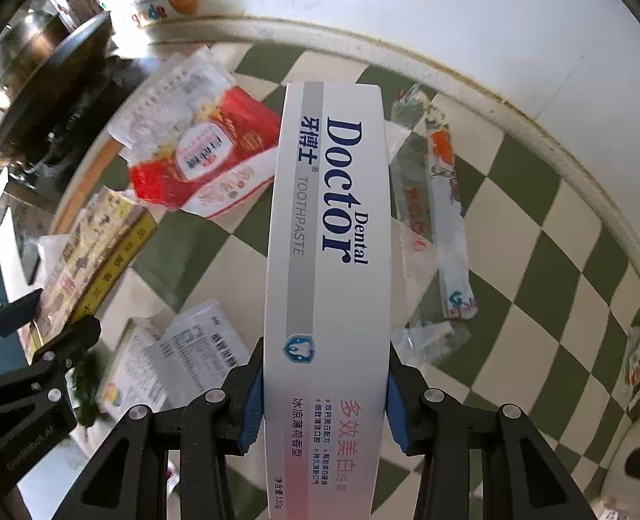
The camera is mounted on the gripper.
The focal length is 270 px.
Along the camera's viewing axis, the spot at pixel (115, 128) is 0.240 m out.
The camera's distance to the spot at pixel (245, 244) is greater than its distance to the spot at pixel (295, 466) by 0.117 m.
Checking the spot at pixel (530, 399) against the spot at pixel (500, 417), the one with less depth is the spot at pixel (500, 417).
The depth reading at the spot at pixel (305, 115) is 0.104 m.
